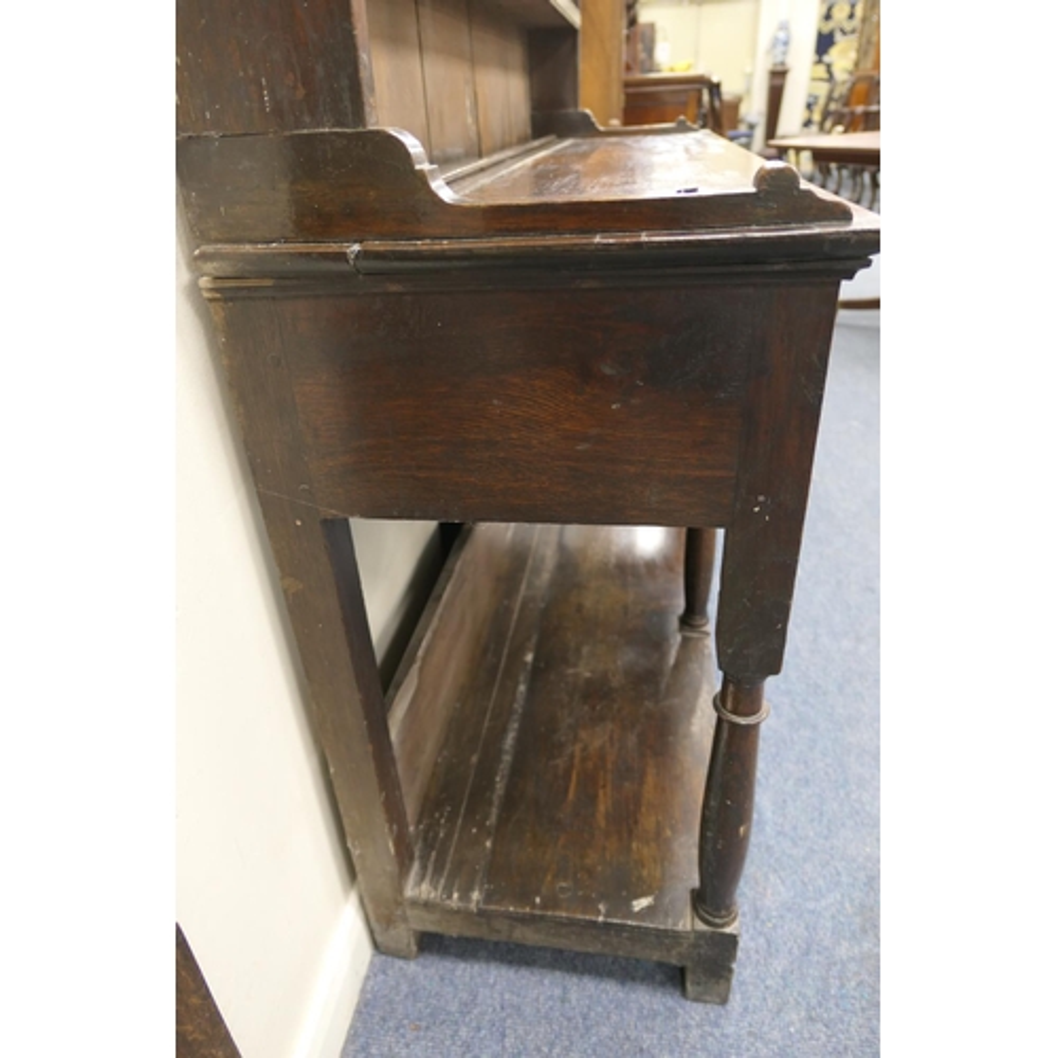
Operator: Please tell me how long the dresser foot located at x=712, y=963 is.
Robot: Around 11.0 cm
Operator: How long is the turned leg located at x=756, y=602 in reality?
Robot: Around 65.7 cm
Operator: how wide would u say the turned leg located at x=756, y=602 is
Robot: Around 6.4 cm
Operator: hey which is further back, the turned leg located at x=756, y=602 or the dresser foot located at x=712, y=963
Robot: The dresser foot
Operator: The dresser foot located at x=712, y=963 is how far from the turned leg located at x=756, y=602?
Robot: Around 52.6 cm
